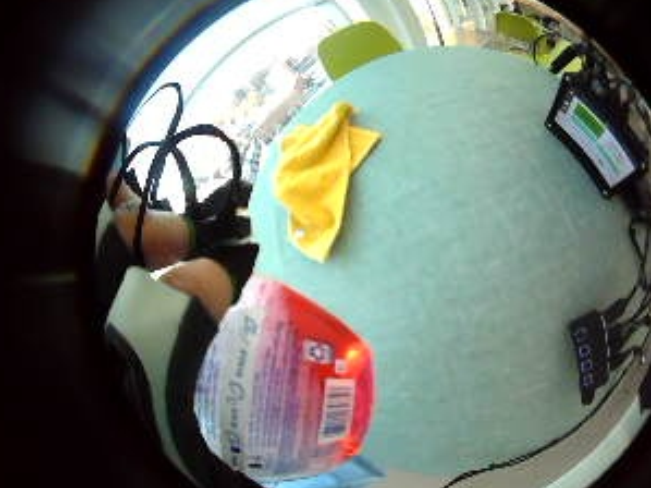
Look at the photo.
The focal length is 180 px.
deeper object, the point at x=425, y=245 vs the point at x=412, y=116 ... the point at x=412, y=116
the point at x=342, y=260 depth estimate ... 23 centimeters
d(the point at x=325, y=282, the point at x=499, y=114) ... 34 centimeters
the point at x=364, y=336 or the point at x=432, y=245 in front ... the point at x=432, y=245
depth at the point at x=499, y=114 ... 11 centimeters
